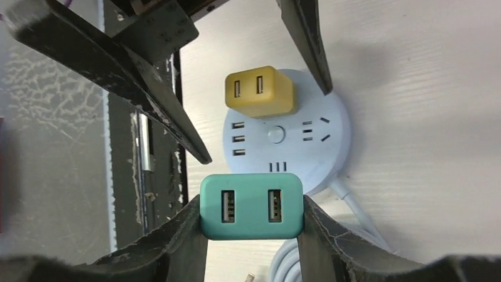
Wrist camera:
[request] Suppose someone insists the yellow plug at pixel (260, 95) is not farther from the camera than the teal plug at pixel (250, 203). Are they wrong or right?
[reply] wrong
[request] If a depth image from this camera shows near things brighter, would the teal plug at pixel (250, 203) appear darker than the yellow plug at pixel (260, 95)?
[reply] no
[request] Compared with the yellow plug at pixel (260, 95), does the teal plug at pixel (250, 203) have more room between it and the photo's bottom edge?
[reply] no
